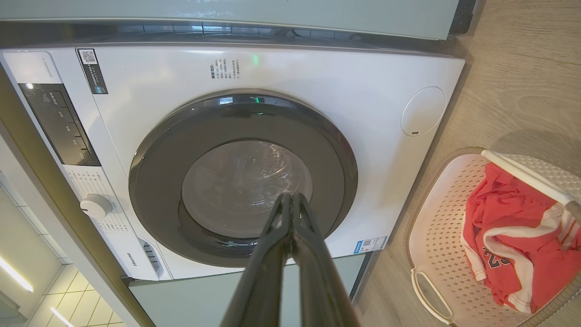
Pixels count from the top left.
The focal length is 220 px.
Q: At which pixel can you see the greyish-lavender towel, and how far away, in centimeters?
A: not in view
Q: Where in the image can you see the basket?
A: (435, 235)
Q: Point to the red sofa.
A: not in this picture
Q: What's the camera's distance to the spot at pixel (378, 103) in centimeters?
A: 46.2
